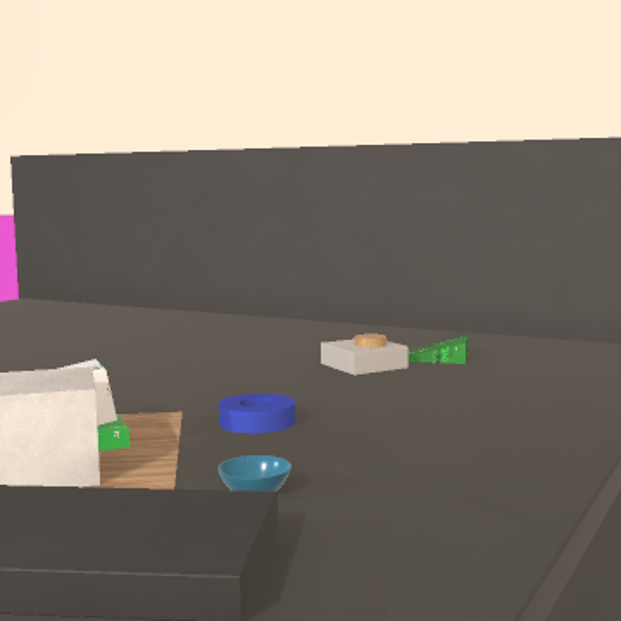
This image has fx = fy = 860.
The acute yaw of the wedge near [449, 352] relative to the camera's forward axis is 76°.
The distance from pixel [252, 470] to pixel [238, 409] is 132 mm.
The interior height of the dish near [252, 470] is 14 mm.
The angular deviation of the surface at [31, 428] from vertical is 0°.
